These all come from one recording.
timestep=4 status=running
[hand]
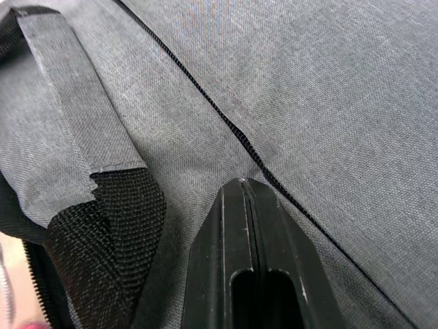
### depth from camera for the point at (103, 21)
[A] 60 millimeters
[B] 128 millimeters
[B]

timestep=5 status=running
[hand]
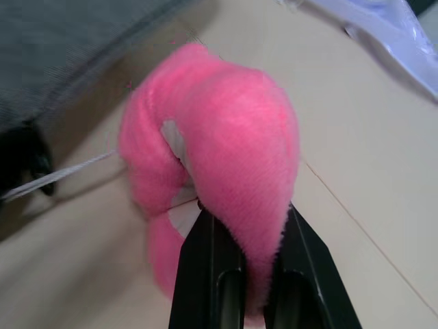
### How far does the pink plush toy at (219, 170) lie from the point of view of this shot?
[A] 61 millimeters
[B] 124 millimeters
[A]

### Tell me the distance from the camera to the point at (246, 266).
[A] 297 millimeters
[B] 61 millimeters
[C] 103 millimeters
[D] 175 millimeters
[B]

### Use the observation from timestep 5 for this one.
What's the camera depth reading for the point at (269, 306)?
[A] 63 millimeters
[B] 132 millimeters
[A]

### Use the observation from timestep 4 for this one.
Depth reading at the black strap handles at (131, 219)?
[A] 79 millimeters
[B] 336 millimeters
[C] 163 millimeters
[A]

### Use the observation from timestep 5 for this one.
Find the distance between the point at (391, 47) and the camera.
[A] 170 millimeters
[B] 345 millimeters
[B]

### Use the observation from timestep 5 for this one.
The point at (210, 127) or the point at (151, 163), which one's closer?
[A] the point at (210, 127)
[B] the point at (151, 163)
[A]

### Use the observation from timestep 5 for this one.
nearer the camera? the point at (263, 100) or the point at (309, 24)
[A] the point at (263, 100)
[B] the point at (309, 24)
[A]

